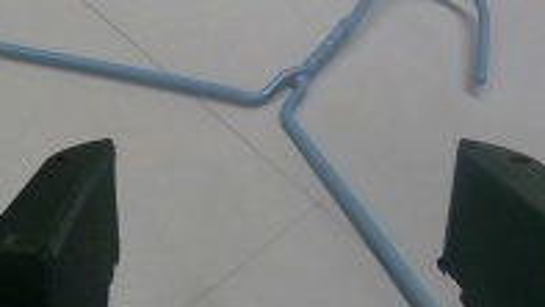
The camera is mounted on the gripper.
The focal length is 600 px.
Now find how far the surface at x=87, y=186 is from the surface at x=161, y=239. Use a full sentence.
The segment joining the surface at x=161, y=239 and the surface at x=87, y=186 has a length of 107 mm.
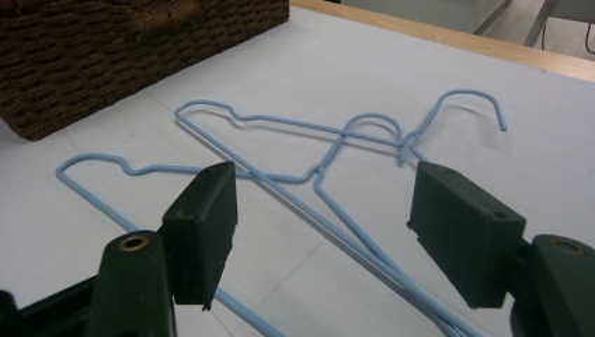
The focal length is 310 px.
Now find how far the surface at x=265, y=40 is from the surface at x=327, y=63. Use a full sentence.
The segment joining the surface at x=327, y=63 and the surface at x=265, y=40 has a length of 111 mm.
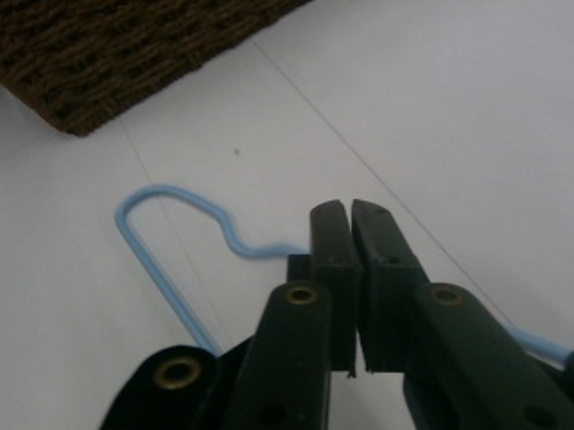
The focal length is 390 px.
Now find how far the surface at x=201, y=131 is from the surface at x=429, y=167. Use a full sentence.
The segment joining the surface at x=429, y=167 and the surface at x=201, y=131 has a length of 120 mm.
